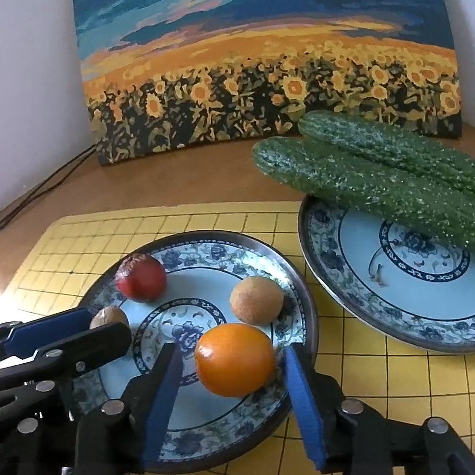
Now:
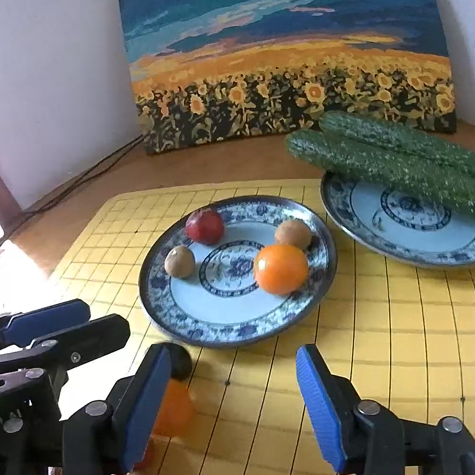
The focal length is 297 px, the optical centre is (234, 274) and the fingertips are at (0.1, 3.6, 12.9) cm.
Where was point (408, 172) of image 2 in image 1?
[423, 203]
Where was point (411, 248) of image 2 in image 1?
[422, 314]
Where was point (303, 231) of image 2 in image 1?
[271, 293]
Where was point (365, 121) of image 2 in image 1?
[361, 125]
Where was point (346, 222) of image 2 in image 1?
[333, 276]
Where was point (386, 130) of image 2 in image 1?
[388, 139]
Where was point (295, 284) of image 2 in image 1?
[253, 384]
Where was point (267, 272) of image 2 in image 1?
[211, 365]
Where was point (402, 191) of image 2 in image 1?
[411, 226]
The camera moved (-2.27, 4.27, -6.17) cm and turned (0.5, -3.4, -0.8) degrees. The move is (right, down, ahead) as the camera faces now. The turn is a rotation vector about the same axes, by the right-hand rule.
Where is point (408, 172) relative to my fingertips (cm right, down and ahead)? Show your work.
In image 1: (423, 203)
Lens distortion: too large to triangulate
Depth ~ 19.1 cm
Right of the camera ~ 13.4 cm
Down from the camera ~ -7.9 cm
From the fingertips = (right, down, depth) - fingertips = (13.4, -7.9, 19.1) - (0.1, 3.6, 12.9) = (13.3, -11.5, 6.2) cm
If I closed now, would that point be between the fingertips? no
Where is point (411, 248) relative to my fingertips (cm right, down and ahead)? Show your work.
In image 1: (422, 314)
Lens distortion: too large to triangulate
Depth ~ 19.1 cm
Right of the camera ~ 13.1 cm
Down from the camera ~ -1.9 cm
From the fingertips = (right, down, depth) - fingertips = (13.1, -1.9, 19.1) - (0.1, 3.6, 12.9) = (13.0, -5.5, 6.2) cm
If I closed now, would that point be between the fingertips? no
